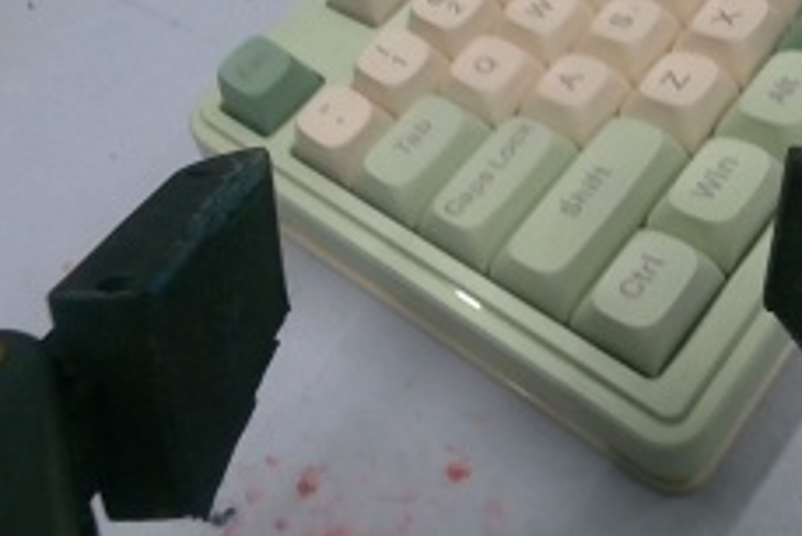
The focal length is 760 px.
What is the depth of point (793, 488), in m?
0.13
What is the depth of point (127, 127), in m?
0.24
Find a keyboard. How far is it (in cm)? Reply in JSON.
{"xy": [639, 5], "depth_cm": 16.0}
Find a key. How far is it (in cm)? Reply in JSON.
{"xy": [593, 208], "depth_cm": 13.7}
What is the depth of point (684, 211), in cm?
13.2
